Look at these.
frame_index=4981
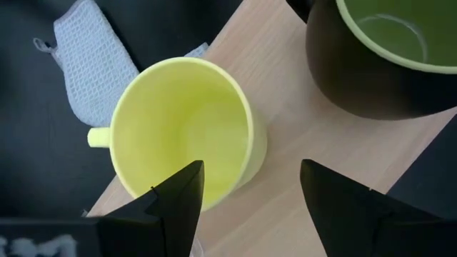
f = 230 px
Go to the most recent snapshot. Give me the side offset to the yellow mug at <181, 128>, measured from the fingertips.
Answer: Left: 5.2 centimetres
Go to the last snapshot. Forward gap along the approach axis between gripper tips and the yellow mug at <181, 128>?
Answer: 9.1 centimetres
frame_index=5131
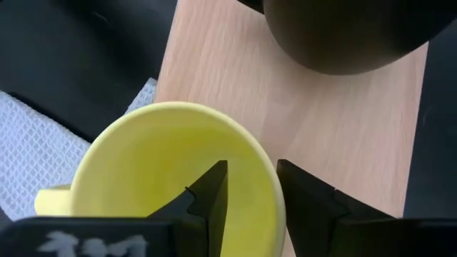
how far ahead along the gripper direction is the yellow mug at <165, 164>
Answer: 2.2 centimetres
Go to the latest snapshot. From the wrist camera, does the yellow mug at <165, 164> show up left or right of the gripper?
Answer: Left
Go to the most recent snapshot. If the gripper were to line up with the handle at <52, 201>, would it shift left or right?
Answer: Left
